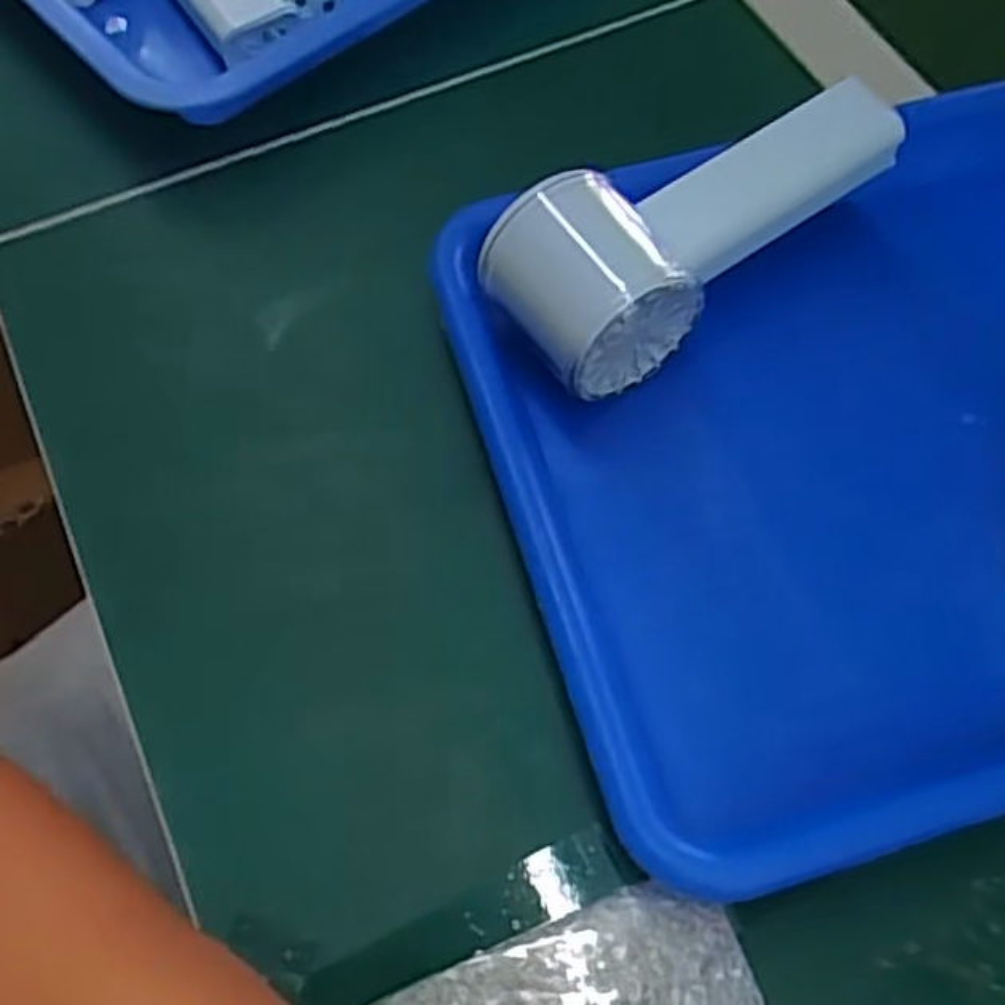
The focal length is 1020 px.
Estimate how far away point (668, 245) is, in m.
0.340
